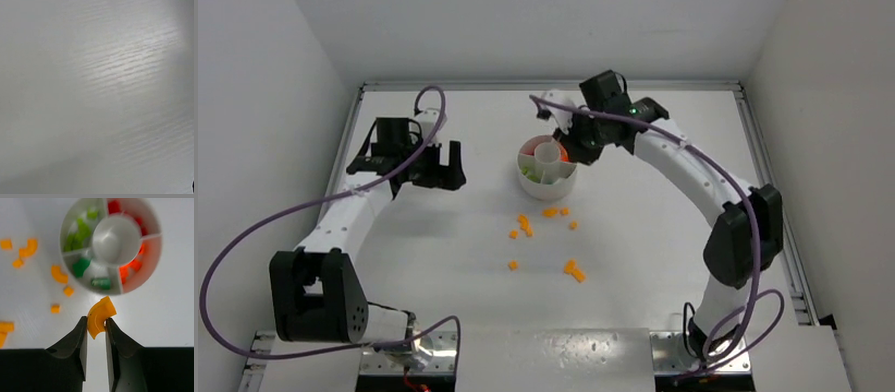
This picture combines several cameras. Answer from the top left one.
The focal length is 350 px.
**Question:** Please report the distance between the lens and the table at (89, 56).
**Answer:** 278 millimeters.

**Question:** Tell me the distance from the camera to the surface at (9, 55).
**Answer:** 269 millimeters.

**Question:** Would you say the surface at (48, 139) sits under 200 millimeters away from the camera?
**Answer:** No.

